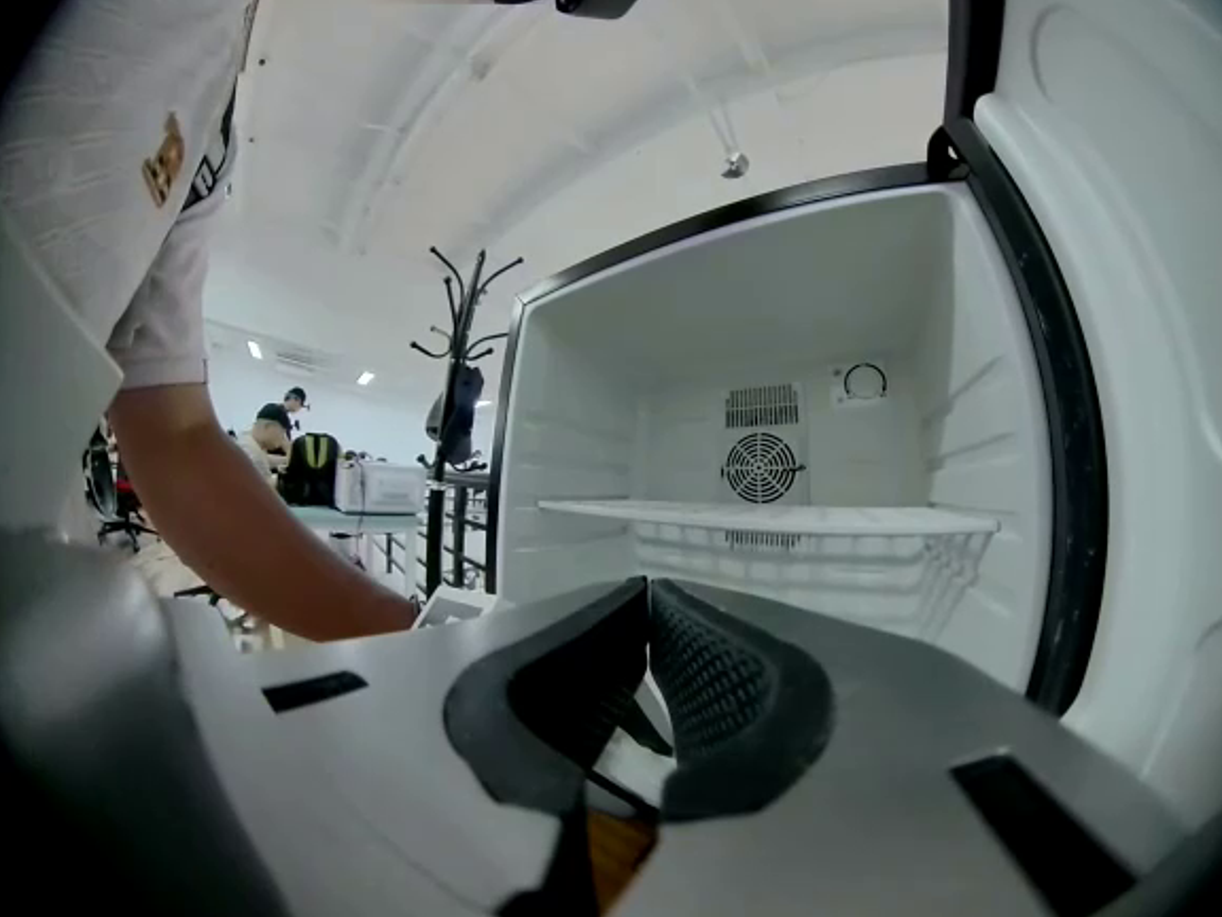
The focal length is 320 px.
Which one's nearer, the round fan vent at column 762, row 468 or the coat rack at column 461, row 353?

The round fan vent.

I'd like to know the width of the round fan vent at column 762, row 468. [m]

It measures about 0.082 metres.

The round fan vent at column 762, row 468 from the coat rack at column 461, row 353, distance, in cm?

My estimate is 94.8 centimetres.

